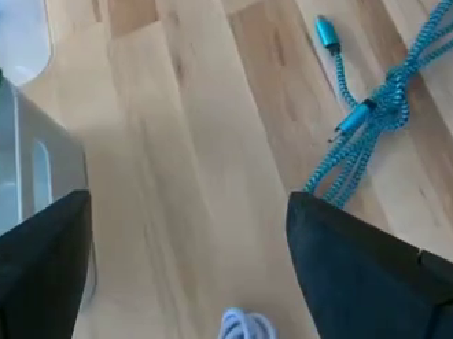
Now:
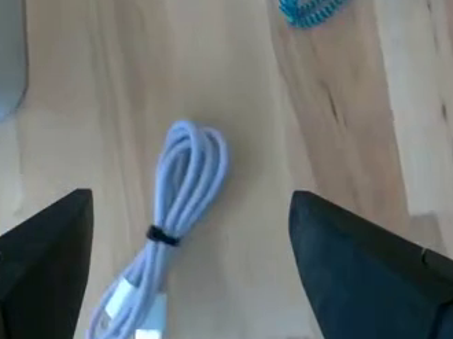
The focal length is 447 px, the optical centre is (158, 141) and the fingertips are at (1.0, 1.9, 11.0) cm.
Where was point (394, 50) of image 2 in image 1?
[401, 227]
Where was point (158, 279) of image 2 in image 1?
out of view
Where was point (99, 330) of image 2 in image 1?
out of view
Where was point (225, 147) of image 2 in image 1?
[273, 331]
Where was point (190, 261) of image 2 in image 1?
out of view
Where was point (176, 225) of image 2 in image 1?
out of view
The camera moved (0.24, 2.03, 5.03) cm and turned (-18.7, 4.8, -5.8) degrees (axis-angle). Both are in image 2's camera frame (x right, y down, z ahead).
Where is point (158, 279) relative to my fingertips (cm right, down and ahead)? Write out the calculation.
Match in image 1: out of view, so can't triangulate
Depth ≈ 19.4 cm
Right of the camera = (x − centre x) × depth / focal length = (158 − 158) × 19.4 / 447 = 0.0 cm
Down from the camera = (y − centre y) × depth / focal length = (279 − 141) × 19.4 / 447 = 6.0 cm
From the fingertips = (right, down, depth) − fingertips = (0.0, 6.0, 19.4) − (1.0, 1.9, 11.0) = (-1.0, 4.1, 8.4) cm
If I closed now, would that point be between the fingertips? no
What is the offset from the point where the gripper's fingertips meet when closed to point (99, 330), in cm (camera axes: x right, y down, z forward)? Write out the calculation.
Match in image 1: out of view, so can't triangulate
Depth ≈ 20.0 cm
Right of the camera = (x − centre x) × depth / focal length = (99 − 158) × 20.0 / 447 = -2.6 cm
Down from the camera = (y − centre y) × depth / focal length = (330 − 141) × 20.0 / 447 = 8.5 cm
From the fingertips = (right, down, depth) − fingertips = (-2.6, 8.5, 20.0) − (1.0, 1.9, 11.0) = (-3.6, 6.6, 9.0) cm
If I closed now, would that point be between the fingertips? no
